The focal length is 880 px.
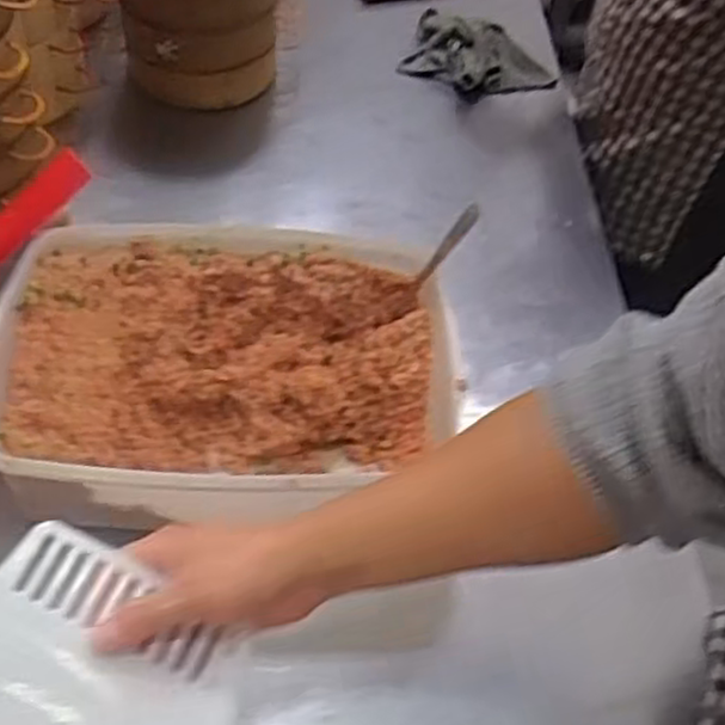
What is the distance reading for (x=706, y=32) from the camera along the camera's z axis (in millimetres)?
956

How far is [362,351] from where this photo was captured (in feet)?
2.50

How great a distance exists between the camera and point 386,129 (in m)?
1.11

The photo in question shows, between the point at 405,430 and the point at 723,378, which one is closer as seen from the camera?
the point at 723,378

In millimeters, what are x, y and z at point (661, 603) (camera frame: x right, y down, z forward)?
(232, 190, 710)

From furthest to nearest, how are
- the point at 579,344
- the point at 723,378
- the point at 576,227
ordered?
1. the point at 576,227
2. the point at 579,344
3. the point at 723,378

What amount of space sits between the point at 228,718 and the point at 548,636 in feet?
0.96

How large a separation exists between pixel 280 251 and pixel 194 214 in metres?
0.22

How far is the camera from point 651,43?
3.296ft

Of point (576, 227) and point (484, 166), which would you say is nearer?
point (576, 227)

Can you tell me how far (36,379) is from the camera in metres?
0.67

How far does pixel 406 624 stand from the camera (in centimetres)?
68.4

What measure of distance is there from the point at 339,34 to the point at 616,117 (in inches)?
14.76

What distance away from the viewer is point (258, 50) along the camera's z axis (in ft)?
3.51

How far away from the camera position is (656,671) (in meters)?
0.68

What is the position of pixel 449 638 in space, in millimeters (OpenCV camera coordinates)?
(66, 213, 682)

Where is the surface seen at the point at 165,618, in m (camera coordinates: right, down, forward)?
(-0.113, 0.147, 0.494)

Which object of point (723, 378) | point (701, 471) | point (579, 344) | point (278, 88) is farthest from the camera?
point (278, 88)

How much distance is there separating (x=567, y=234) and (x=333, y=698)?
56.6 cm

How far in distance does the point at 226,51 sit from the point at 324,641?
0.71 meters

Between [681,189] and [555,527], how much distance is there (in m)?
0.66

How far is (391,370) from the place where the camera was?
0.76 meters

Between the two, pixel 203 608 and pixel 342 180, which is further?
pixel 342 180
